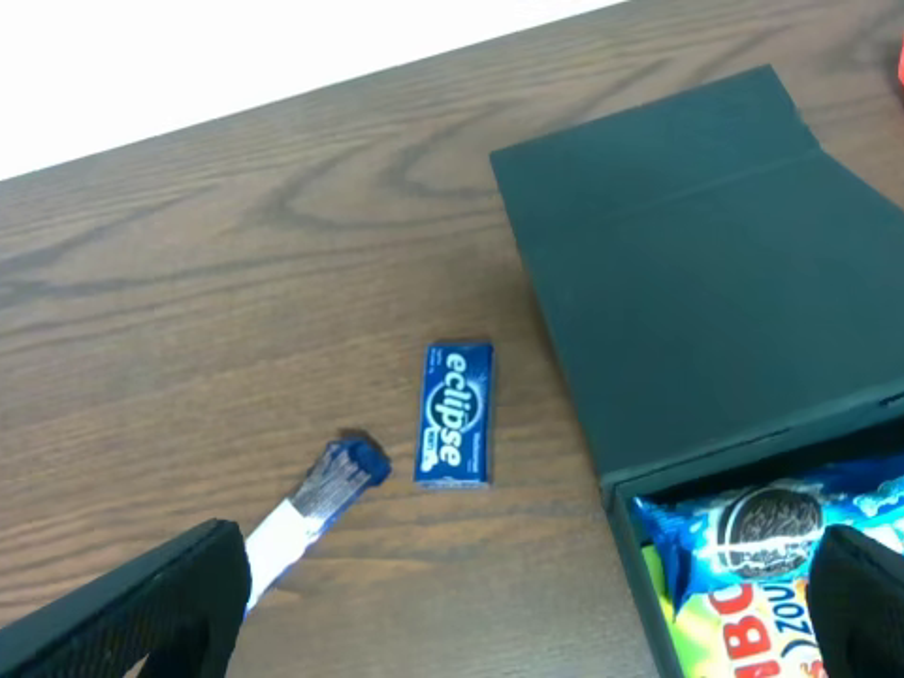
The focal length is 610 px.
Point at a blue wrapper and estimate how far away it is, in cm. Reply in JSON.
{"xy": [456, 383], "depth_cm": 33.4}
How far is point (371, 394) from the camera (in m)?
0.36
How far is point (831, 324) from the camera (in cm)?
28.0
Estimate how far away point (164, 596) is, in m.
0.07
